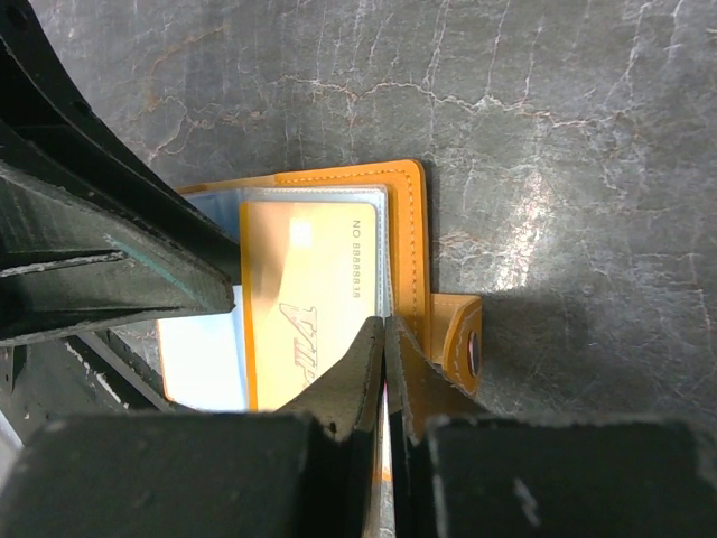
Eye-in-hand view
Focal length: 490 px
### The orange-yellow credit card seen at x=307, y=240 is on the left or the right of the end effector?
A: left
B: right
A

